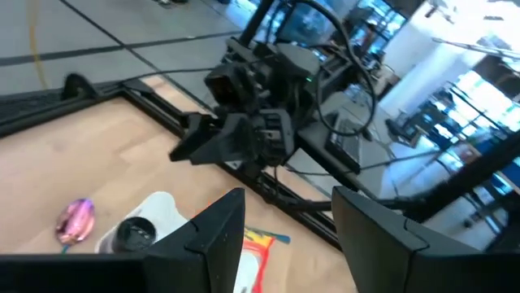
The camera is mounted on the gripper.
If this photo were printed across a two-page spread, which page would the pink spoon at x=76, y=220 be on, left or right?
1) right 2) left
2
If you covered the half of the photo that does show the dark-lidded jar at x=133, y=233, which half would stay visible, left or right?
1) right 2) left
1
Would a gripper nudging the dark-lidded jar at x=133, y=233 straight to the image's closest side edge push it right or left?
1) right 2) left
2
